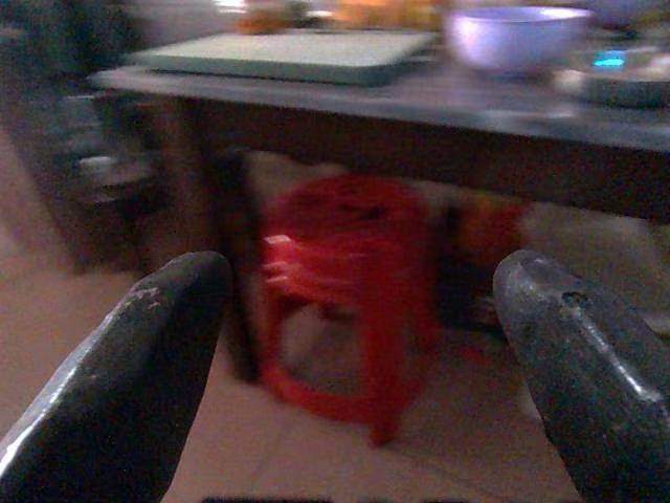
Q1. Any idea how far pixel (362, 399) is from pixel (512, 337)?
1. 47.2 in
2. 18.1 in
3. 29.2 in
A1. 3

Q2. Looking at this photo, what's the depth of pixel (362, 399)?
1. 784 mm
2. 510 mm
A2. 1

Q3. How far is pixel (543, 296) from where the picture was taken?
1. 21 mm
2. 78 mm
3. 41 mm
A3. 2

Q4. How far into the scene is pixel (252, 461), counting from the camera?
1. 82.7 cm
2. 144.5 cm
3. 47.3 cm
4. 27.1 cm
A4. 1

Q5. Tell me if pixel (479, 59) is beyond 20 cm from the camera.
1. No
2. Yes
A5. 2

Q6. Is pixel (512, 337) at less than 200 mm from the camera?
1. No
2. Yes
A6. 2

